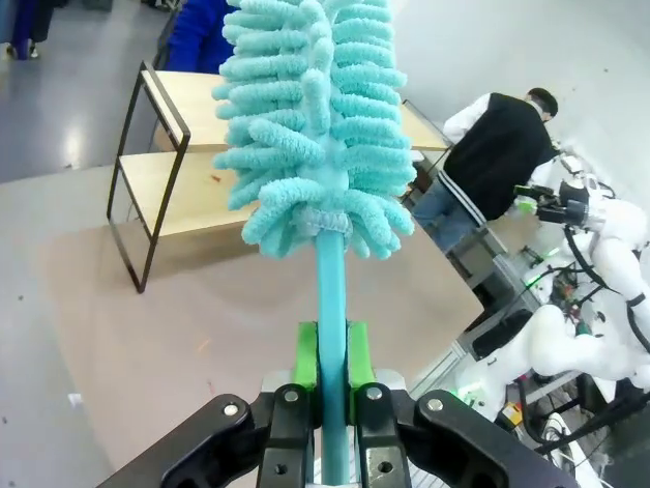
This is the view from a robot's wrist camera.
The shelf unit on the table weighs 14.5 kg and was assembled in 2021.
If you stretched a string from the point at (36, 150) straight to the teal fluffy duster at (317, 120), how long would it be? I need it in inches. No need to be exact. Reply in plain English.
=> It's about 85 inches.
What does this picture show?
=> It shows a robot gripper holding a teal fluffy duster over a table with a wooden shelf, with robot arms and a person in the background.
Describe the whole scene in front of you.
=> Your gripper is holding a fluffy teal duster upright by its handle, above a brown tabletop. A light wooden shelf with a dark frame stands on the table behind it. On the right there are white robot arms with black cables, and a person in a dark vest with white sleeves is facing away.
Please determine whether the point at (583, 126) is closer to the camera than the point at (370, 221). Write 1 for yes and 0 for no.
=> 0
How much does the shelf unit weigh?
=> 14.5 kg
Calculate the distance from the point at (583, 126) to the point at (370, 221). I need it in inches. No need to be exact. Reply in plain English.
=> 142 inches or so.
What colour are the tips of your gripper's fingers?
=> The tips of my gripper's fingers are bright green.
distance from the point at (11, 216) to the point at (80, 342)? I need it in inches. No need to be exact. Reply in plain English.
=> I'd say 13 inches.
